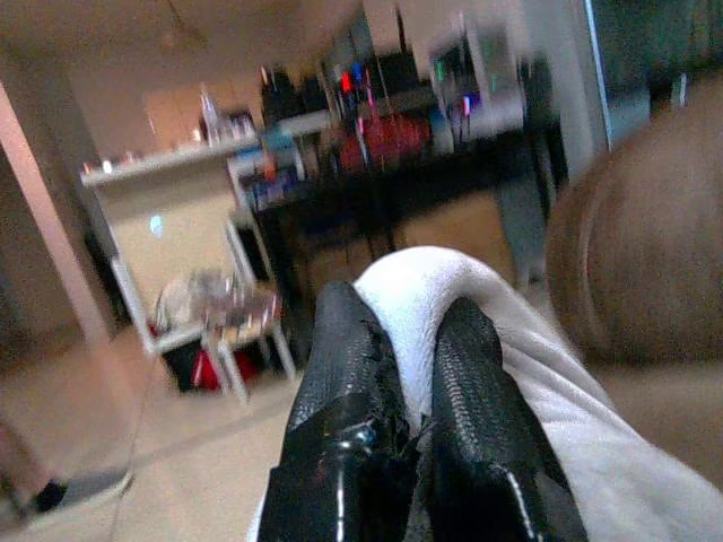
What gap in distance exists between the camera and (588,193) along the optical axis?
57.3 cm

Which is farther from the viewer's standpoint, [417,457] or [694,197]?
[694,197]

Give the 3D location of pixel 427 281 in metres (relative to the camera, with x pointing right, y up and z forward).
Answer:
(0.011, -0.003, 0.080)

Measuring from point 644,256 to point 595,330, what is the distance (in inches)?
4.14

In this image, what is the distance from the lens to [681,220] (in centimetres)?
52.5

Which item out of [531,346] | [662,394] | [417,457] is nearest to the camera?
[417,457]

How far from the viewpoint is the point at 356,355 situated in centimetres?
6.8

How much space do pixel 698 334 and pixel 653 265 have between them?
0.10 m

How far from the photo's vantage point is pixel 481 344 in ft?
0.24

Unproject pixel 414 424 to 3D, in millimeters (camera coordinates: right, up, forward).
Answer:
(7, -22, 65)

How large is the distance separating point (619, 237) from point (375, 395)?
57.1 cm

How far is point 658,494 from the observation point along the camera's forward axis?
73 mm

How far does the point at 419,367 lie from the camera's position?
0.07 metres

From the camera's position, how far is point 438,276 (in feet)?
0.27

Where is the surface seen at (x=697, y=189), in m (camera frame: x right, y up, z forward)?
(0.384, 0.089, 0.524)

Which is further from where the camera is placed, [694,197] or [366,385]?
[694,197]

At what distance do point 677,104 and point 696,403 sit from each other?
14.46 inches

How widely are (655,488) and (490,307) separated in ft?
0.15

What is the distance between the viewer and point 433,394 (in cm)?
6.8

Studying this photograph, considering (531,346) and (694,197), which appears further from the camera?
(694,197)

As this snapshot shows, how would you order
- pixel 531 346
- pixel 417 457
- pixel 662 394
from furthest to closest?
1. pixel 662 394
2. pixel 531 346
3. pixel 417 457

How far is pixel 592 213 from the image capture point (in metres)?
0.56

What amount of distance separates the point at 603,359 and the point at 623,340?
43mm
